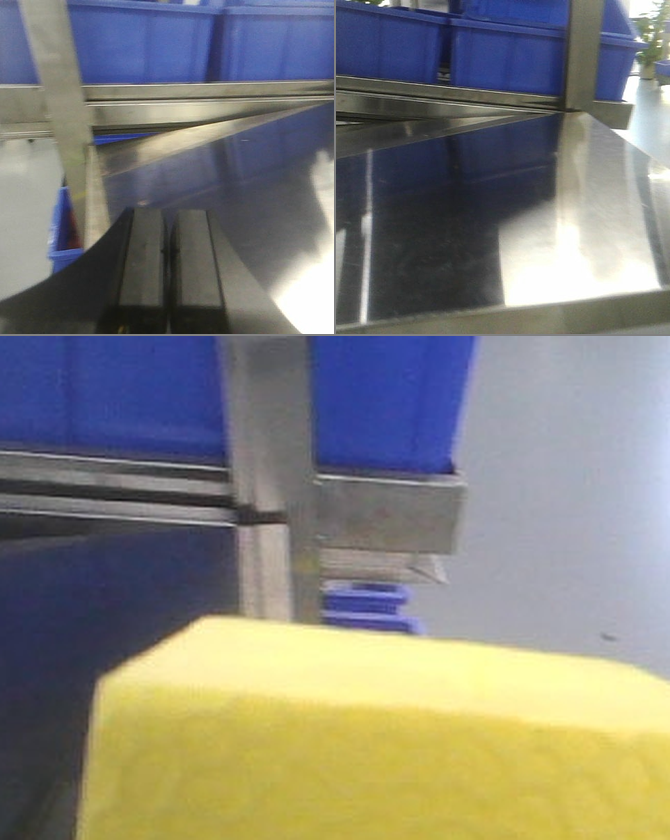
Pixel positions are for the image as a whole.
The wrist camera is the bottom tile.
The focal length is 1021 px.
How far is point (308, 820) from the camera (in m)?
0.076
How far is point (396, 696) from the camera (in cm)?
7.9
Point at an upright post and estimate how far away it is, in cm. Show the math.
Position in the image: (262, 353)
Endpoints: (220, 365), (311, 361)
Apparent size = √((311 - 220)² + (365 - 361)²) = 91 px
Actual size ≈ 6.4 cm
Depth = focal length · actual size / apparent size = 1021 · 6.4 / 91 = 71.8 cm
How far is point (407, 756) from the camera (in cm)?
7.7
